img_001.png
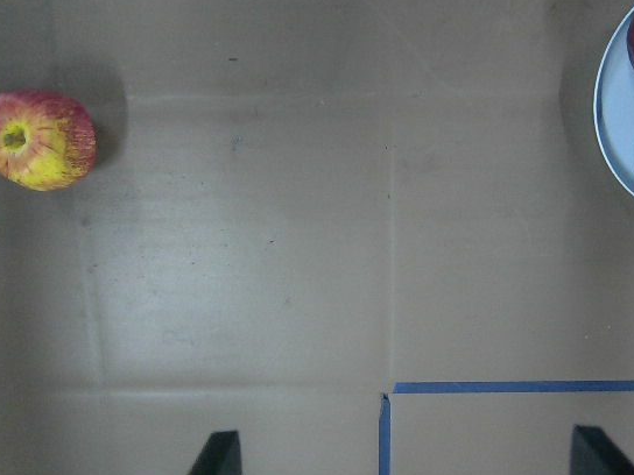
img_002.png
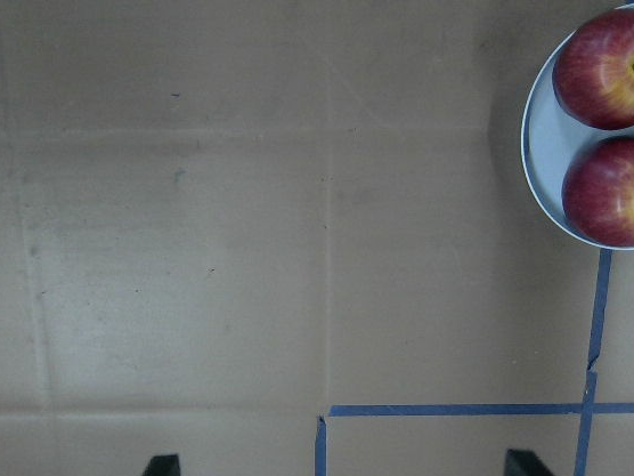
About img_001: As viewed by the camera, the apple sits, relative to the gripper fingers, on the left.
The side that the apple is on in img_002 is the right.
